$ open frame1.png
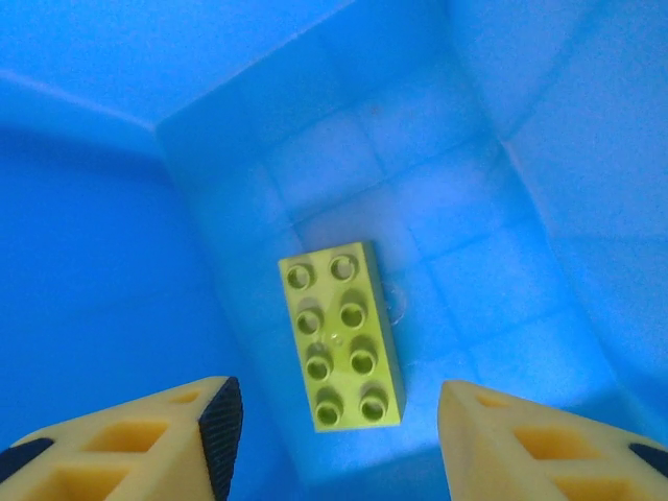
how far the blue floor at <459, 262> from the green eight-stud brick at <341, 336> 2.0 inches
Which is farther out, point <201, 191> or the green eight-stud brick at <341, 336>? point <201, 191>
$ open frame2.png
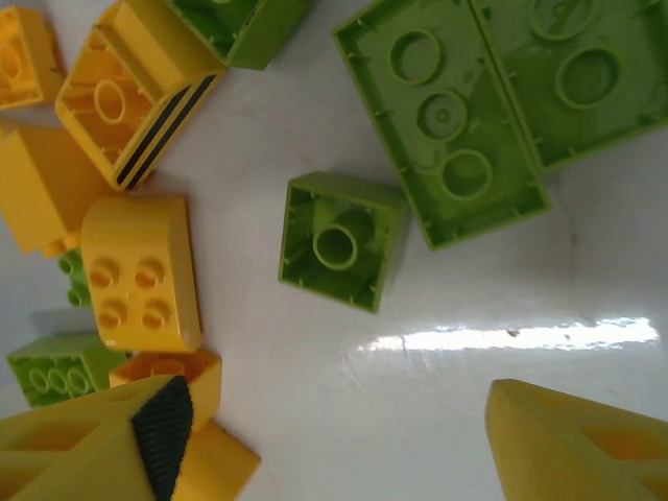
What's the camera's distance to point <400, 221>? 4.3 inches
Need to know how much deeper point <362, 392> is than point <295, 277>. 1.3 inches
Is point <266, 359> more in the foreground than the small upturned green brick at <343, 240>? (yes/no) no
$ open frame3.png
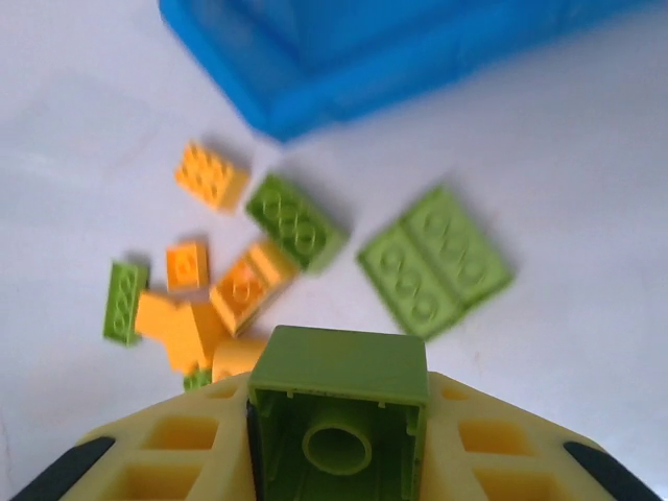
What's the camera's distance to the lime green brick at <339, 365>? 3.0 inches
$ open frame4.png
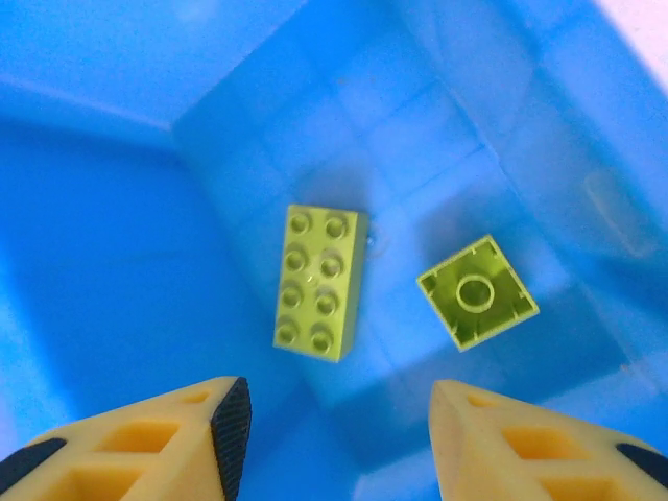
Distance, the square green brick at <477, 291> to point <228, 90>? 6.1 inches
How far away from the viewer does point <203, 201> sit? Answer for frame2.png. 6.1 inches
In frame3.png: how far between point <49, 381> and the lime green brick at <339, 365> 16.3 inches
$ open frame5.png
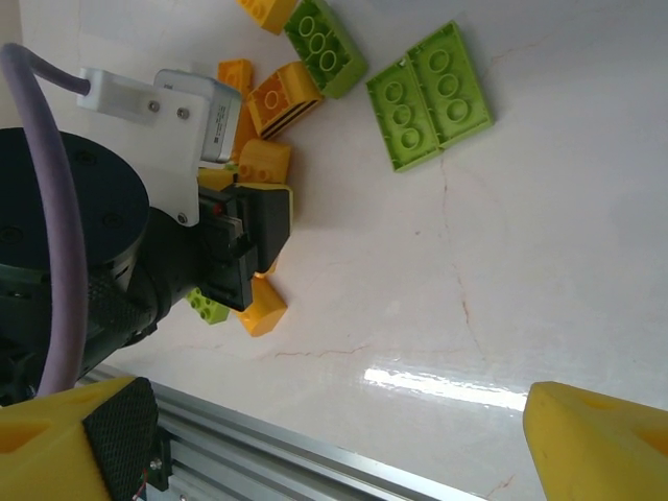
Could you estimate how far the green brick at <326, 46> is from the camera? 10.7 inches
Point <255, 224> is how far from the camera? 9.9 inches
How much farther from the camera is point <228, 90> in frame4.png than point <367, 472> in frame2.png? 1.6 inches
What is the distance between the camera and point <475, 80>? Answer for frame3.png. 8.9 inches
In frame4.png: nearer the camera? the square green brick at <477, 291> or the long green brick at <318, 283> the square green brick
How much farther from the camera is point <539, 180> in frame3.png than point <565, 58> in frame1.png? 5.2 inches
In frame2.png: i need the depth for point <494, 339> 5.0 inches
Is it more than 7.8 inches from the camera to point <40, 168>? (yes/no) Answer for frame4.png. no
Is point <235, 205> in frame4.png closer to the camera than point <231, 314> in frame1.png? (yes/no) no
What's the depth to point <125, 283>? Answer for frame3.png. 12.9 inches
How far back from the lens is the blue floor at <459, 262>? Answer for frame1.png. 5.9 inches
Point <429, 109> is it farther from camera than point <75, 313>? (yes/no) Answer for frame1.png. yes
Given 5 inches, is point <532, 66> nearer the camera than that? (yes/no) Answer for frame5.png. no
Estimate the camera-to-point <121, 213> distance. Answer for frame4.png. 6.3 inches
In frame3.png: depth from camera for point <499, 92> 8.7 inches
